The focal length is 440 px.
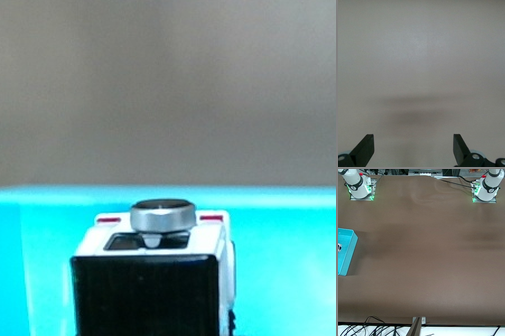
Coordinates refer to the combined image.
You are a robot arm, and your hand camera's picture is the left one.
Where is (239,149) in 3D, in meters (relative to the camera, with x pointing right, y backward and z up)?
(0.044, -0.268, 0.011)

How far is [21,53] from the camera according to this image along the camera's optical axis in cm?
29.1

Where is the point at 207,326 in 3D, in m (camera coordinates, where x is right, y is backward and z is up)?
(0.011, -0.114, -0.043)

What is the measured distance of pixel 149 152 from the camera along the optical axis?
0.920ft

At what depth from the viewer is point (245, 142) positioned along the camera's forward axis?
10.50 inches

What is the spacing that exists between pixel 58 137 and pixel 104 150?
3.3 centimetres

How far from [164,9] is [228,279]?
7.40 inches

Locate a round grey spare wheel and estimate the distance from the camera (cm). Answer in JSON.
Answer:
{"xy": [164, 213], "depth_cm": 12.9}

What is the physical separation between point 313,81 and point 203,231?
161 millimetres

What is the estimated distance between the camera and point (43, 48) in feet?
0.946

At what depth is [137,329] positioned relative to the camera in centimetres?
11.7

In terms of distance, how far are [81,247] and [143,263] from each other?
0.066 feet

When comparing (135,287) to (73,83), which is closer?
(135,287)

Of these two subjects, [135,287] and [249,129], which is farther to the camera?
[249,129]

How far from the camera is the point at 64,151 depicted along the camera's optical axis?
294 mm

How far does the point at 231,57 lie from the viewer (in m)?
0.264

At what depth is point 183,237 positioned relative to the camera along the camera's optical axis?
0.130 metres
